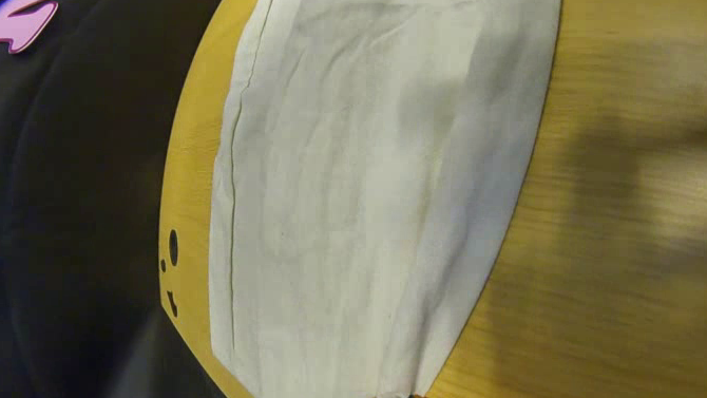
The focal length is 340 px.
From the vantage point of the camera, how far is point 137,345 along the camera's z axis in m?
0.504

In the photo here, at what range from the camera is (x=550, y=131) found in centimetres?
9.1

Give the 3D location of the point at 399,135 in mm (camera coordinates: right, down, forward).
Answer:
(18, -30, 134)

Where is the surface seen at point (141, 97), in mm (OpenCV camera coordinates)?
(-390, -228, 509)

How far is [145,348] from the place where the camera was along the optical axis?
512mm

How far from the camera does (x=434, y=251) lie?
112 millimetres

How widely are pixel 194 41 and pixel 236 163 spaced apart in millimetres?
534

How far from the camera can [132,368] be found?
0.470m

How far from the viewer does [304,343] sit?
17.2cm

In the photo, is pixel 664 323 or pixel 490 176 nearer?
pixel 664 323

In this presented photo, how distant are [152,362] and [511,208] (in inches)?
27.37

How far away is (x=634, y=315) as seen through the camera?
64 mm

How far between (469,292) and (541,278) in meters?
0.027

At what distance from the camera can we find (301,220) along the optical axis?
0.179 meters

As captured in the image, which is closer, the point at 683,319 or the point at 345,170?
the point at 683,319

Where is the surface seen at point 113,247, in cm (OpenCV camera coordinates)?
(-42.8, 7.1, 48.3)

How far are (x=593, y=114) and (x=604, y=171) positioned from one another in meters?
0.021

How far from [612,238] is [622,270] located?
1.1 cm

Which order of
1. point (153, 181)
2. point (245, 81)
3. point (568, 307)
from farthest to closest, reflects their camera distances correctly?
point (153, 181), point (245, 81), point (568, 307)

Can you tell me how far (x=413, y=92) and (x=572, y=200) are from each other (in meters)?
0.078

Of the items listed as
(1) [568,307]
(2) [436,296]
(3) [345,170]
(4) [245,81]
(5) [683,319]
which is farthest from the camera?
(4) [245,81]

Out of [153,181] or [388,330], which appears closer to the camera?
[388,330]

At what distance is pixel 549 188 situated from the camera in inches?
3.55
